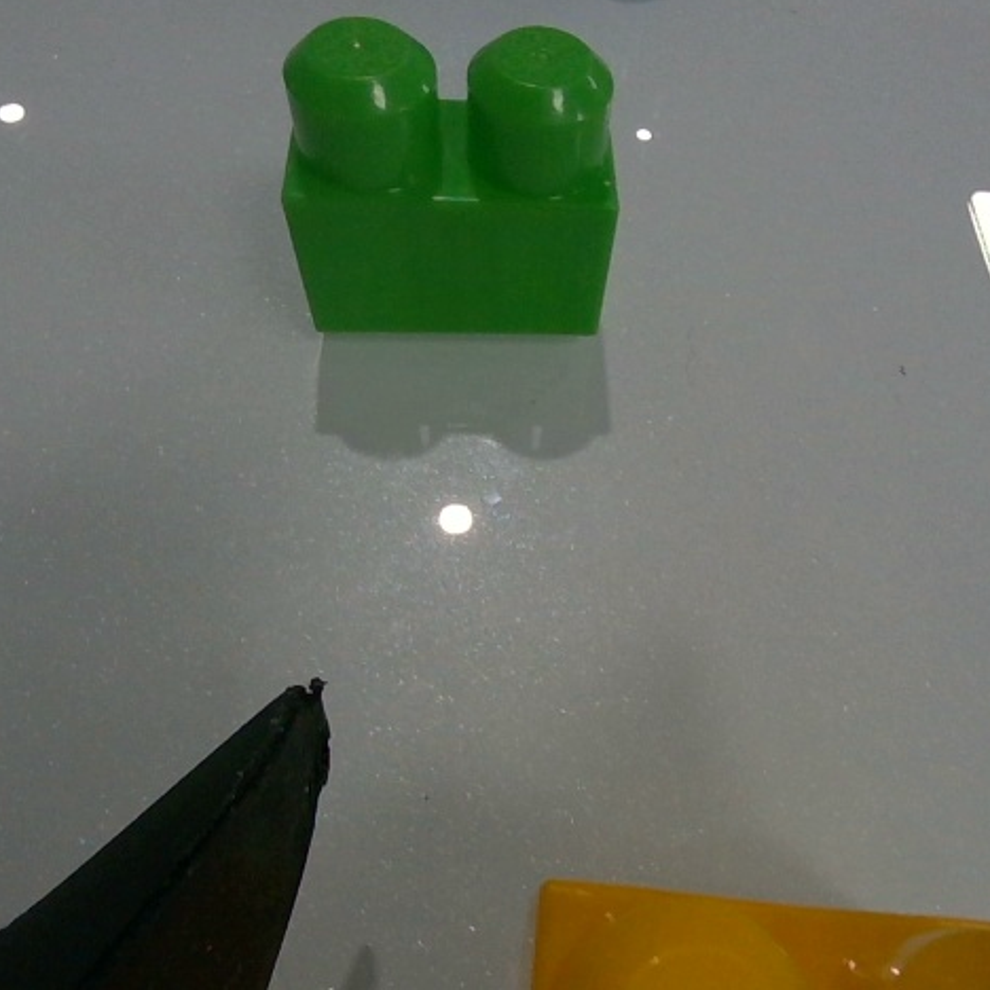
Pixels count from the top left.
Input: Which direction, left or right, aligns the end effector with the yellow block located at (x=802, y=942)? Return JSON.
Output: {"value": "right"}
